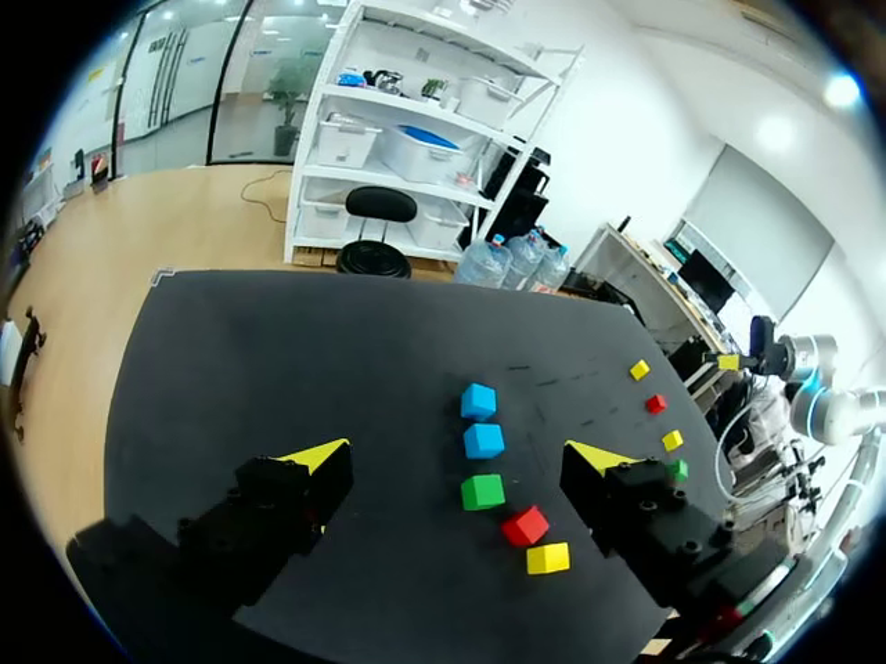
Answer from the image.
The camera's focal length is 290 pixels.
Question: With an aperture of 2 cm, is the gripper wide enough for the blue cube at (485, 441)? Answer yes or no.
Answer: No

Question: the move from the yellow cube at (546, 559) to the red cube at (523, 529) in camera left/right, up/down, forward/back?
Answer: Left: 2.2 cm, up: 3.1 cm, forward: 1.8 cm

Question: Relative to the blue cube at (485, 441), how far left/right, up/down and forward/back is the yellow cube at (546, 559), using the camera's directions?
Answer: Right: 5.6 cm, down: 10.6 cm, back: 7.3 cm

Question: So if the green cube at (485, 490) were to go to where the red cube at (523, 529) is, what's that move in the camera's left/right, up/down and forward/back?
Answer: Right: 3.7 cm, down: 3.9 cm, back: 1.6 cm

